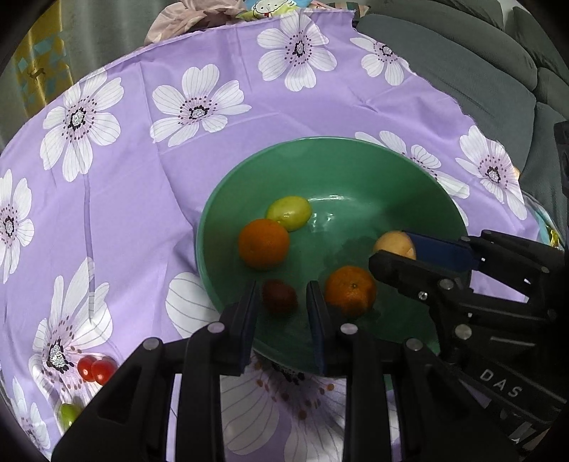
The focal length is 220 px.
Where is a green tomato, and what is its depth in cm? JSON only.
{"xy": [291, 210], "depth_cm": 20.2}
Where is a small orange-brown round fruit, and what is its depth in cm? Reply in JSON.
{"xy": [263, 242], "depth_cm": 17.2}
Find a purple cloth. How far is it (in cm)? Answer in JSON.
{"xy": [107, 182], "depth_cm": 29.8}
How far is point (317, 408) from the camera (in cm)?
11.4
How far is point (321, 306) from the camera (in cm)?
9.7
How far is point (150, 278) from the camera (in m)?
0.166
